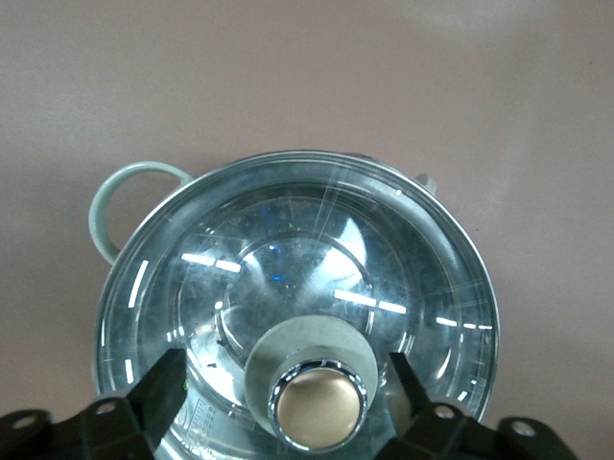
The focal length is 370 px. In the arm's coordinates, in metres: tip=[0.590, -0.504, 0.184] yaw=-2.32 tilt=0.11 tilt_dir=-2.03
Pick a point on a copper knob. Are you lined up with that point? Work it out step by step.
Copper knob: at (318, 406)
Spot straight below the gripper: (286, 374)
Gap right in the picture: about 0.014 m
Gap up in the picture: about -0.013 m
Picture right, in the arm's axes = (cos(yaw), sin(yaw)) = (cos(-2.32), sin(-2.32)) = (-0.681, -0.732)
Picture up, in the arm's axes = (-sin(yaw), cos(yaw)) = (0.732, -0.681)
Move = gap right * picture right + gap up * picture up = 0.014 * (-0.681, -0.732) + (-0.013) * (0.732, -0.681) = (-0.019, -0.001) m
Target = tip + move = (0.590, -0.504) + (-0.019, -0.001) = (0.571, -0.505) m
Distance to move = sqrt((-0.019)^2 + (-0.001)^2) = 0.019 m
Lined up (within 0.02 m)? 0.019 < 0.02, so yes
